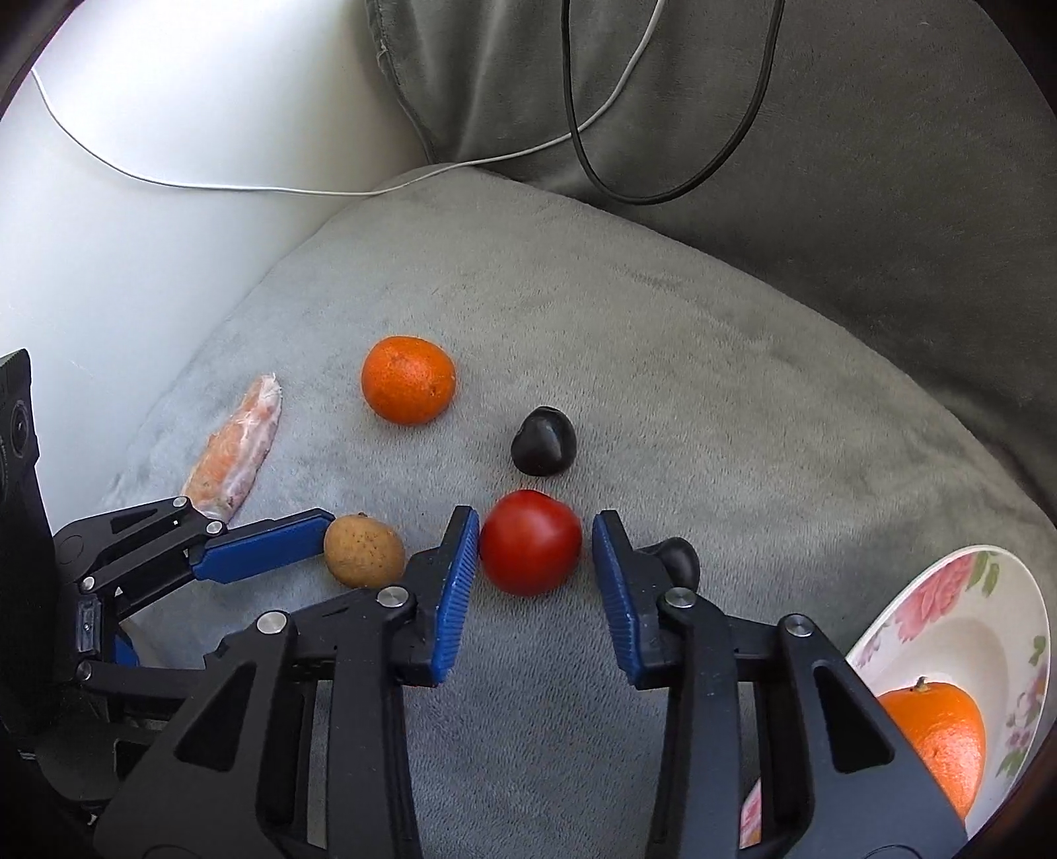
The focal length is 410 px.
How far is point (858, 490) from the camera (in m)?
0.114
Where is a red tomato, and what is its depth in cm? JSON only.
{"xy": [530, 535], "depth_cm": 11.0}
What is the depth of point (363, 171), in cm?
25.9
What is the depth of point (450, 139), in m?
0.254
